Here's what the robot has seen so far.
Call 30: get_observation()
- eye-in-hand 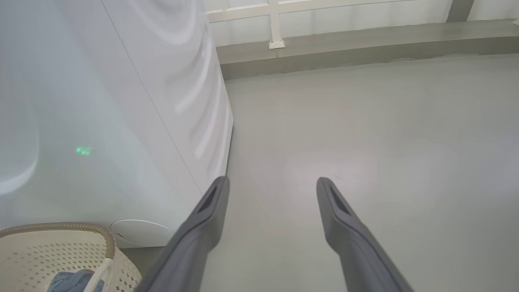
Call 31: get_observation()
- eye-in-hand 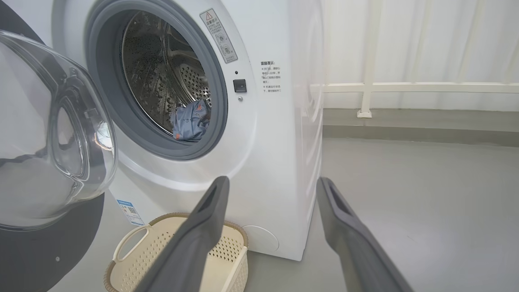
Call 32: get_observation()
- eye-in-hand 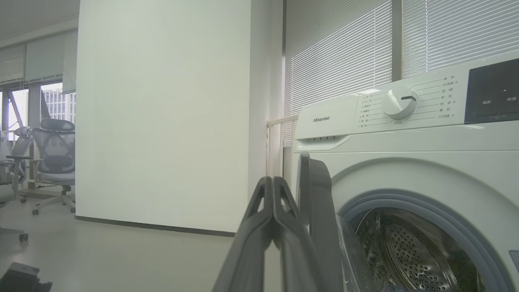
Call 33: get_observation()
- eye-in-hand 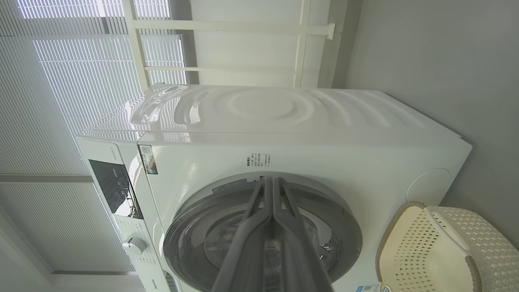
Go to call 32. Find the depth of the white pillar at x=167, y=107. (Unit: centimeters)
~195.4 centimeters
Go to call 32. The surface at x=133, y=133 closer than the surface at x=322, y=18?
No
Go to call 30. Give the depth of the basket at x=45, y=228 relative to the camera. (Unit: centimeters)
~35.8 centimeters
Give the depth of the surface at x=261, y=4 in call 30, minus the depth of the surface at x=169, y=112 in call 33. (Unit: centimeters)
33.0 centimeters
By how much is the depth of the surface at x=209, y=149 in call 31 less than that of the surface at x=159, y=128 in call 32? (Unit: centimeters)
151.0 centimeters
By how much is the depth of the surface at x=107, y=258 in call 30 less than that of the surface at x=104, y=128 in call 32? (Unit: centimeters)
185.2 centimeters
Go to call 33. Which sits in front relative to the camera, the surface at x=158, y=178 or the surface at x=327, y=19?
The surface at x=158, y=178
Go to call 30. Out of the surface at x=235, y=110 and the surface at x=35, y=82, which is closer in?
The surface at x=35, y=82
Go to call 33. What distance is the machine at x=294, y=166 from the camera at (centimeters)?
~42.3 centimeters
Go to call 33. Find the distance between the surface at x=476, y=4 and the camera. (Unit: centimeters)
~42.5 centimeters
